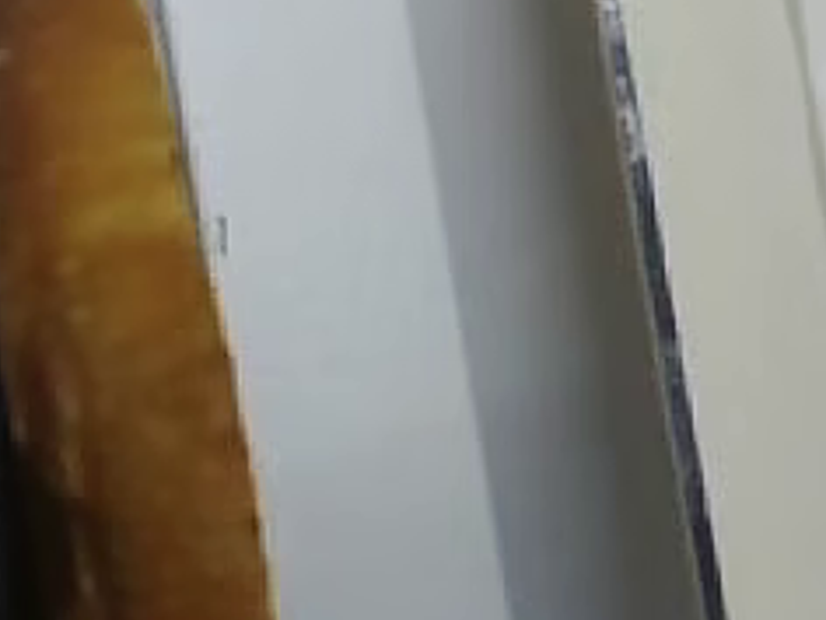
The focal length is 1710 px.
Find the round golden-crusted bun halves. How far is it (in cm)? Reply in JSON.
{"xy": [113, 443], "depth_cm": 12.4}
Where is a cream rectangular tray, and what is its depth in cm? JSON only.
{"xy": [677, 57], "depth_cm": 23.6}
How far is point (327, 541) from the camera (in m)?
0.230
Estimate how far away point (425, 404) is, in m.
0.232
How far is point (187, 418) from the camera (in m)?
0.125
